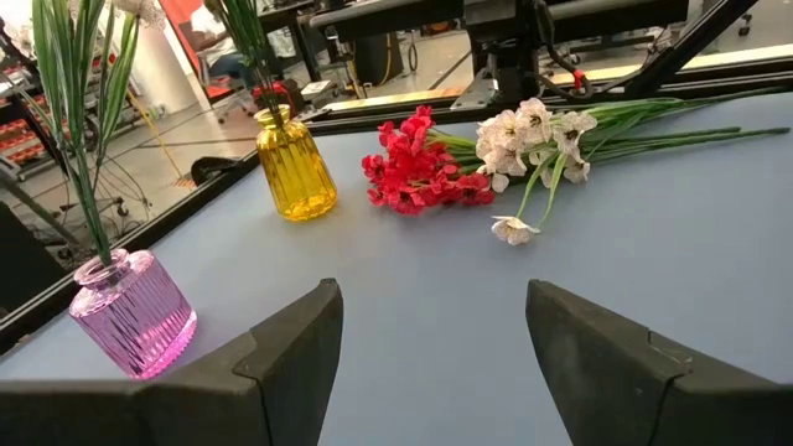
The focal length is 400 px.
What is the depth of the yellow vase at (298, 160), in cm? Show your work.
Actual size ≈ 5.6 cm
Edges: (265, 172), (319, 153)
Size in the image = sqrt((319 - 265)^2 + (172 - 153)^2) = 57 px
Distance from the camera = focal length * actual size / size in the image = 400 * 5.6 / 57 = 39.3 cm
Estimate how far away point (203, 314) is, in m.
0.328
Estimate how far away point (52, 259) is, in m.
2.233
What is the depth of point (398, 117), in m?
0.581
